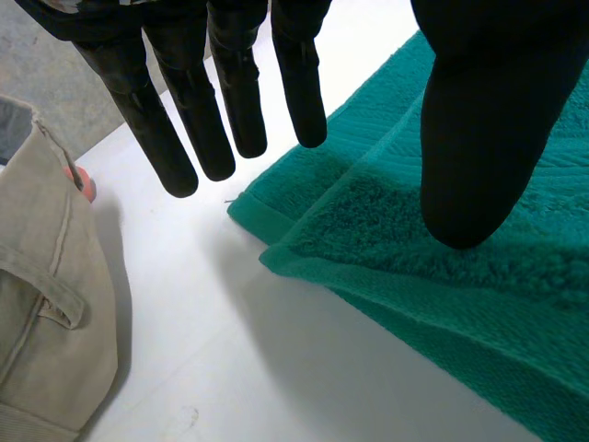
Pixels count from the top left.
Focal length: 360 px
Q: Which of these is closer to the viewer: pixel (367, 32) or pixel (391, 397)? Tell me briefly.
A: Pixel (391, 397).
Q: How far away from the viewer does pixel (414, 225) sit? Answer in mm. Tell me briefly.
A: 136 millimeters or so.
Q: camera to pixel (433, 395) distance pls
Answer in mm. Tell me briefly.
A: Close to 101 millimeters.
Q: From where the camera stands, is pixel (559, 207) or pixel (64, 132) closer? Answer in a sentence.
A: Pixel (559, 207) is the nearer one.
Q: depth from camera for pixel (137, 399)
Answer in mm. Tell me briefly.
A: Estimated at 157 millimeters.
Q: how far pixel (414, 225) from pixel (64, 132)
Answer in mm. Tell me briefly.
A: About 607 millimeters, straight-line.
